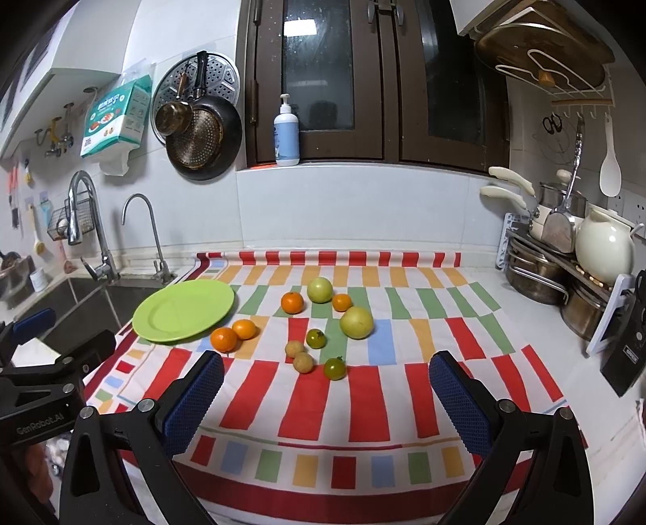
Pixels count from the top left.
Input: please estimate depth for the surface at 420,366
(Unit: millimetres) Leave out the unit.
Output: 313
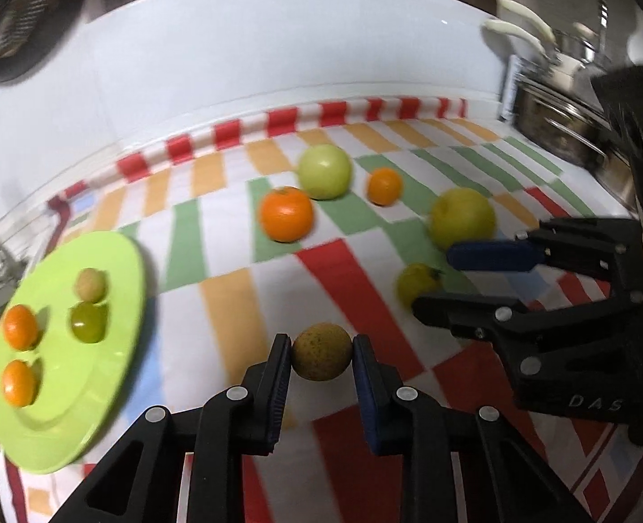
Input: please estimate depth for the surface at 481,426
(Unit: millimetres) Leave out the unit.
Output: 58
